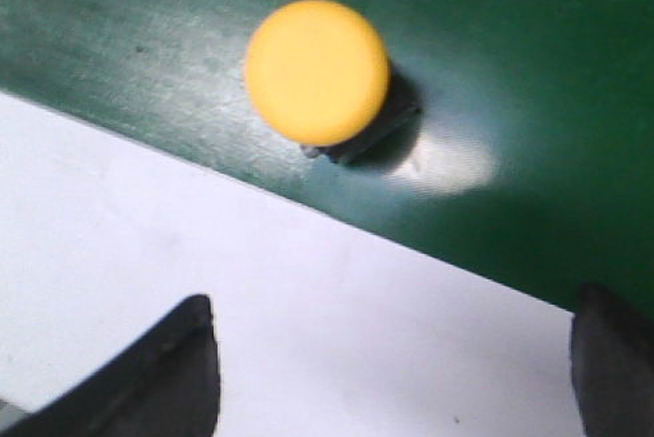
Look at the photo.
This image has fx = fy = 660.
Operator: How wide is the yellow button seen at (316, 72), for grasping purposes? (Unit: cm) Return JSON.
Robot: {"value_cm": 4.0}
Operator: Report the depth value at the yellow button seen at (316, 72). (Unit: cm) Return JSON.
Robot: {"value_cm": 17.5}
